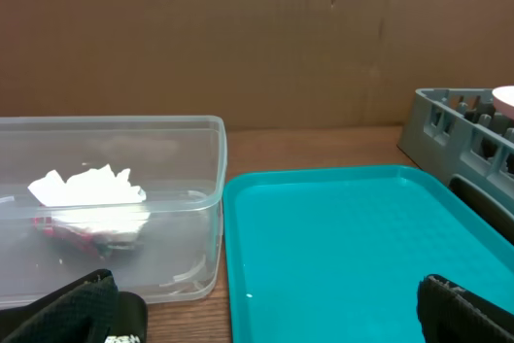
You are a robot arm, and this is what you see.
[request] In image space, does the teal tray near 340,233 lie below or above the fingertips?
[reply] The teal tray near 340,233 appears above the fingertips in the image.
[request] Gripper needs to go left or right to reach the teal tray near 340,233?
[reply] Right for the teal tray near 340,233.
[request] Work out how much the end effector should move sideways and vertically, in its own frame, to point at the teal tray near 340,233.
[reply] It's 81 mm to the right and 147 mm down in the gripper's frame.
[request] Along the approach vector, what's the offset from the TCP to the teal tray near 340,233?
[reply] Looks like 226 mm.
